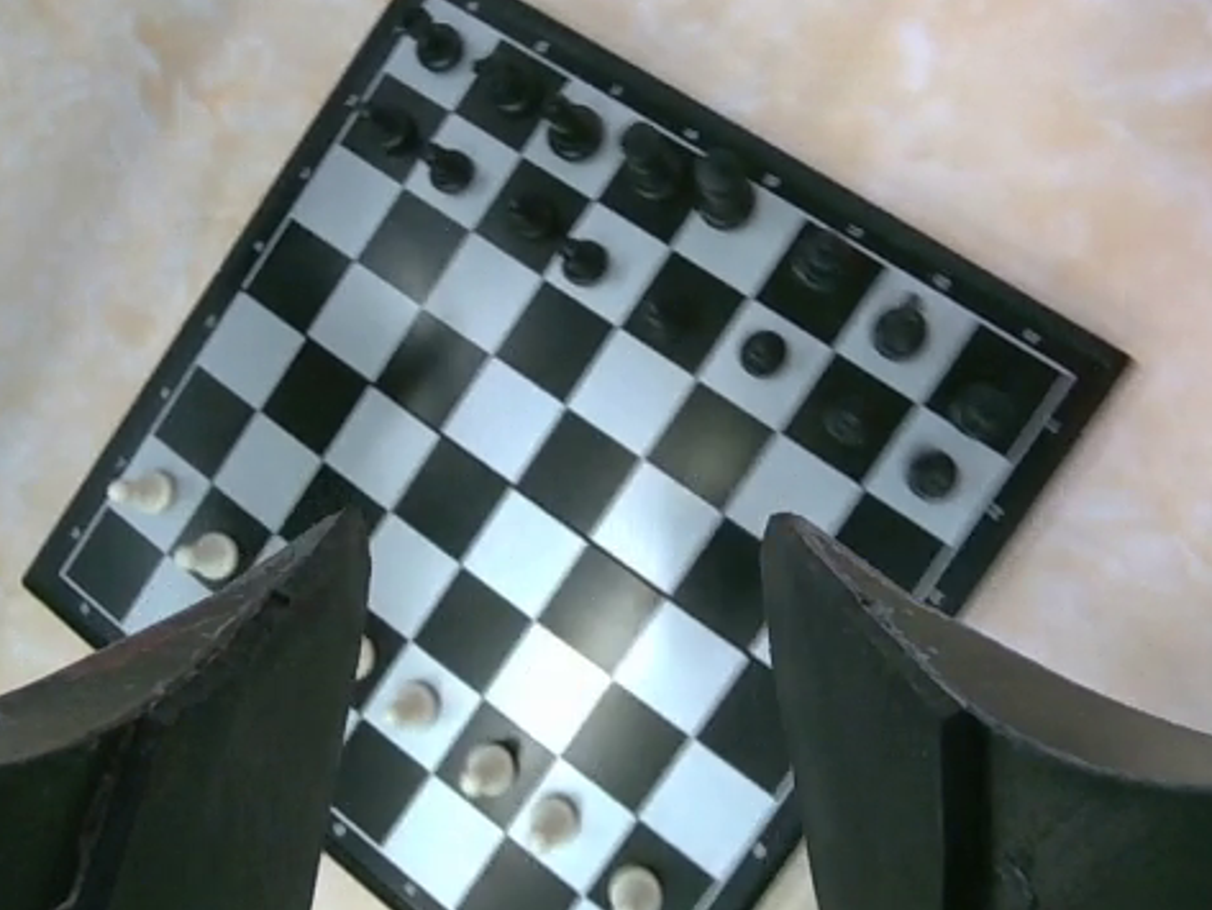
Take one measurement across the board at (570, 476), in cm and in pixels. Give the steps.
Real span: about 28.4 cm
Edge pixels: (328, 855), (778, 152)
Span in pixels = sqrt((778 - 328)^2 + (855 - 152)^2) = 835 px
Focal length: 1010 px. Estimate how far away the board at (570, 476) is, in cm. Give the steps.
Depth = focal length * real span / span in pixels = 1010 * 28.4 / 835 = 34.4 cm
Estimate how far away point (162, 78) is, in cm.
40.4
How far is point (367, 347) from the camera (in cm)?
35.6
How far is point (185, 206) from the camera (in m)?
0.396
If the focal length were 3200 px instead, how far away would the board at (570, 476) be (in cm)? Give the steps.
Depth = focal length * real span / span in pixels = 3200 * 28.4 / 835 = 108.8 cm
